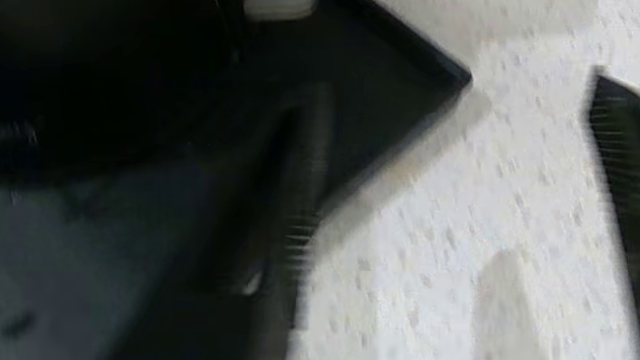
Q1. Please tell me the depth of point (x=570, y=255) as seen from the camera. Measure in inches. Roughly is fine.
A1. From where the picture was taken, point (x=570, y=255) is about 8 in away.

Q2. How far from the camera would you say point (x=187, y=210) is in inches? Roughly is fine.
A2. The range from the camera to point (x=187, y=210) is 9 in.

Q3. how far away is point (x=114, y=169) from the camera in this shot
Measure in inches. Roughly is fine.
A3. From where the picture was taken, point (x=114, y=169) is about 9 in away.

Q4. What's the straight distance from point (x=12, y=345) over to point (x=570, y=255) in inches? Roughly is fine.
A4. Point (x=12, y=345) and point (x=570, y=255) are 7 in apart.

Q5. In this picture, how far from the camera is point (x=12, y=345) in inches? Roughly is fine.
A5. The depth at point (x=12, y=345) is 8 in.

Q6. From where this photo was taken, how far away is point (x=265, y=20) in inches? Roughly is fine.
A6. The z-distance from the camera to point (x=265, y=20) is 10 in.

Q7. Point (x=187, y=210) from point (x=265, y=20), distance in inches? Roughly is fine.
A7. Measured in 3D, the distance from point (x=187, y=210) to point (x=265, y=20) is 3 in.

